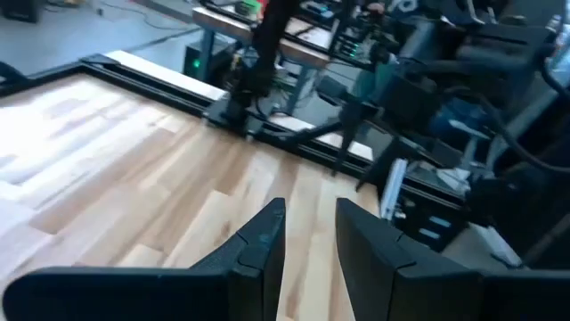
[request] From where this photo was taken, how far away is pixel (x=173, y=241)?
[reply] 39.0 centimetres
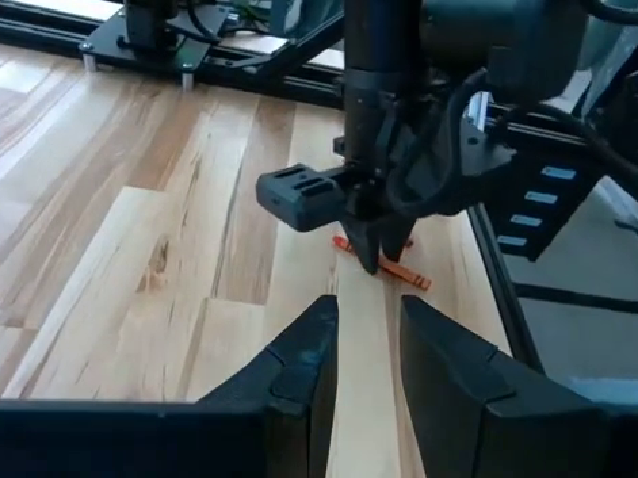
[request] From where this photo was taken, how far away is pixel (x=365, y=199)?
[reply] 29.2 centimetres
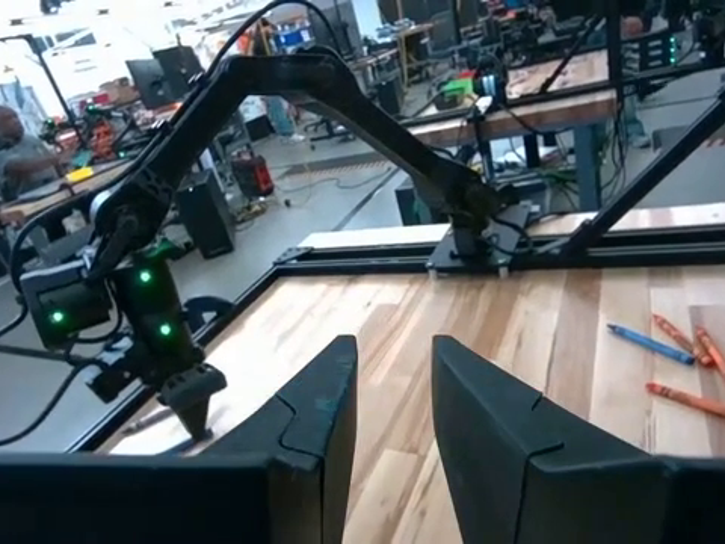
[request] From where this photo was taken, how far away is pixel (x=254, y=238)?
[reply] 405.5 centimetres
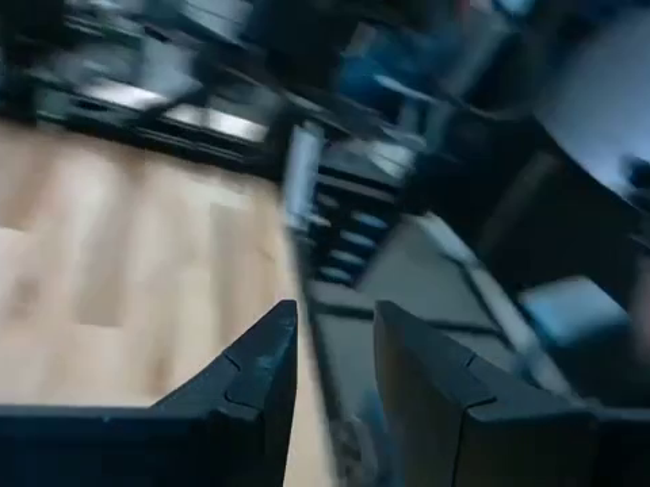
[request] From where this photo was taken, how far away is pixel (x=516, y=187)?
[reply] 236.7 centimetres
